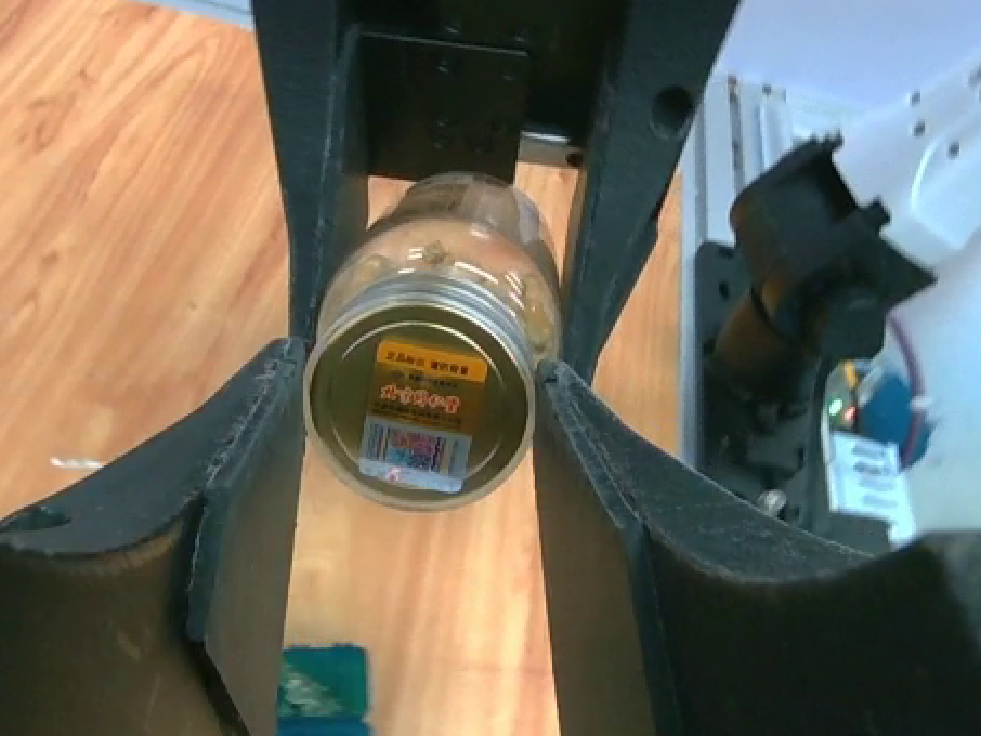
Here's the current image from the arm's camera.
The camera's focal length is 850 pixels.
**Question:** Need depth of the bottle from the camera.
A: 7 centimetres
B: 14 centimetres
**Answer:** B

